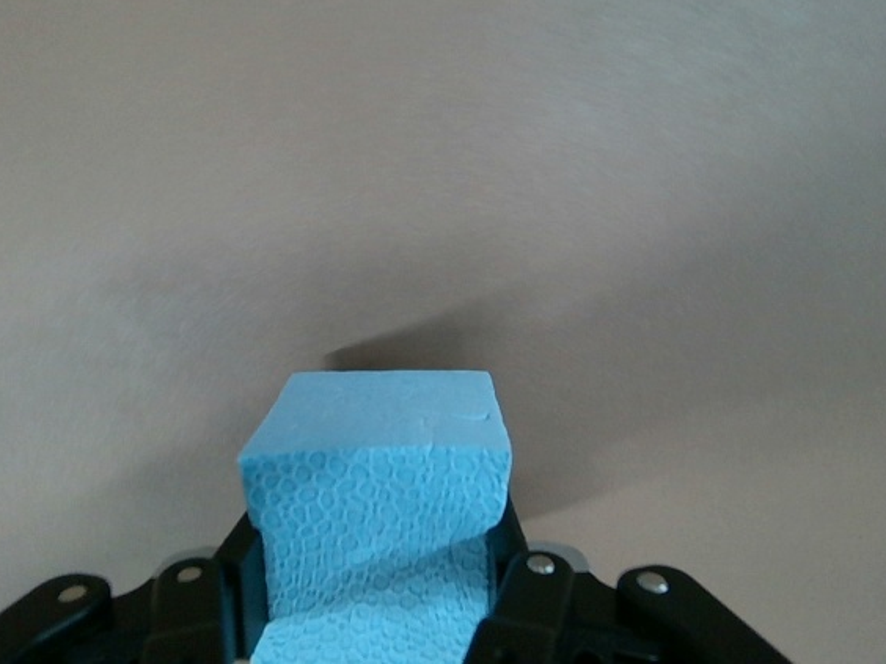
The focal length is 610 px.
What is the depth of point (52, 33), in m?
0.188
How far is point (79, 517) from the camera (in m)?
0.212
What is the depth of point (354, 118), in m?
0.186
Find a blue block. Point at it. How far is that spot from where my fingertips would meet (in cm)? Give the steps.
Where the fingertips would meet: at (383, 510), depth ≈ 16.4 cm
Blue block: at (376, 471), depth ≈ 12.8 cm
Ahead = object depth - fingertip depth = 12.8 - 16.4 = -3.6 cm
Right of the fingertips ≈ 0.1 cm
Down from the fingertips ≈ -2.1 cm
Total distance = √(ahead² + right² + down²) = √((-3.6)² + 0.1² + (-2.1)²) = 4.2 cm
